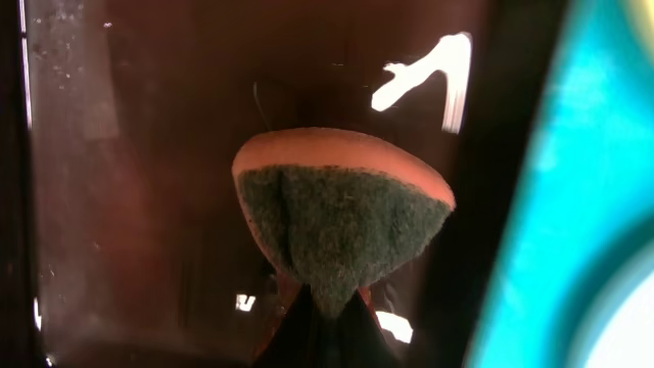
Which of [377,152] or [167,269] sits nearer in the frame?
[377,152]

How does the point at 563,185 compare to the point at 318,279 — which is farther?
the point at 563,185

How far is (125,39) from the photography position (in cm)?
12.4

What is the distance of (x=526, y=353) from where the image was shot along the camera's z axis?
0.492ft

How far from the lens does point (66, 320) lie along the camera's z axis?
152 mm

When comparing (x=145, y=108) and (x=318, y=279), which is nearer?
(x=318, y=279)

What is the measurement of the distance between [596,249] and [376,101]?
11.2 centimetres

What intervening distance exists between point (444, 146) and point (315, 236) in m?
0.075

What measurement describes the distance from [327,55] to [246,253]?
8.7cm

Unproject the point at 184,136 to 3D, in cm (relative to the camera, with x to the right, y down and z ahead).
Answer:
(-5.7, -1.9, 13.2)

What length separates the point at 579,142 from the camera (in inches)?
5.06

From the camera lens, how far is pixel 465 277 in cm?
14.2

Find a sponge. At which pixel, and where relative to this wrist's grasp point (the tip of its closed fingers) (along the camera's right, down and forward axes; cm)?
(342, 230), offset (0.4, -2.3, -1.5)

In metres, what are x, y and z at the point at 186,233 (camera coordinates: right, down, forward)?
(-0.060, 0.021, 0.141)

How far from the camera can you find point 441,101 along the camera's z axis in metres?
0.127

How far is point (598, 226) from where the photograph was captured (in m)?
0.136

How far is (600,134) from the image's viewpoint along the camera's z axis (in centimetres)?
12.8

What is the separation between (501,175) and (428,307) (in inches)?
2.54
